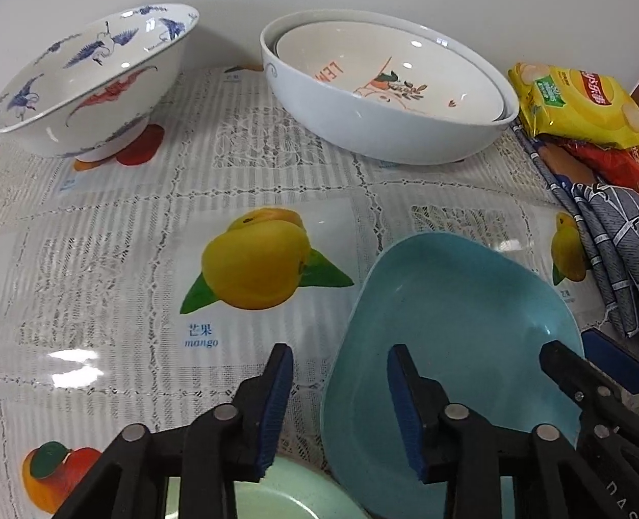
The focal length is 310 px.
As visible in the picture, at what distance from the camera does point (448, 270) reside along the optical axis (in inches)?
6.11

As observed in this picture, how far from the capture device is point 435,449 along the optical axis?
0.06m

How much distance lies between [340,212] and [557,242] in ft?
0.59

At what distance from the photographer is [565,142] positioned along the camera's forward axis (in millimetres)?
261

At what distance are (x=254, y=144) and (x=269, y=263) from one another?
0.330ft

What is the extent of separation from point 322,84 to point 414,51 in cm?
17.5

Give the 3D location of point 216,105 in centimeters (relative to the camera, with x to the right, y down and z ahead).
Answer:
(-8.8, -13.0, 23.3)

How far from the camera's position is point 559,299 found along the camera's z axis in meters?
0.14

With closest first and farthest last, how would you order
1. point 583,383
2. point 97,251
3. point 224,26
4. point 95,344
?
point 583,383
point 95,344
point 97,251
point 224,26

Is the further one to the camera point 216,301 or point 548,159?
point 548,159

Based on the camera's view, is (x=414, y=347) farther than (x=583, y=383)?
Yes

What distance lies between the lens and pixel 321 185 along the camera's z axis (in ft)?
0.65

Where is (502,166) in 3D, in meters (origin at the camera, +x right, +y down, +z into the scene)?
(0.164, -0.086, 0.241)

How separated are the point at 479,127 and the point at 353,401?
157 mm

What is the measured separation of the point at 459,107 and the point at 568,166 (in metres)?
0.15

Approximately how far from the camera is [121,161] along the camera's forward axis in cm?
19.4

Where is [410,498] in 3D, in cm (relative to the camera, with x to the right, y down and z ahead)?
(3.8, 10.4, 10.3)

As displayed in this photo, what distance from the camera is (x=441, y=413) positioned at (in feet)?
0.23

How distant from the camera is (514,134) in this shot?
278 mm

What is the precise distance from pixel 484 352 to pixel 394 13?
32.2 centimetres

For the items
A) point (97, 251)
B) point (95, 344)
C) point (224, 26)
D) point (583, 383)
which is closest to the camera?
point (583, 383)

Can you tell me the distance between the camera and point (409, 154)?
18.2 cm

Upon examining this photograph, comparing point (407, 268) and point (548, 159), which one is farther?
point (548, 159)
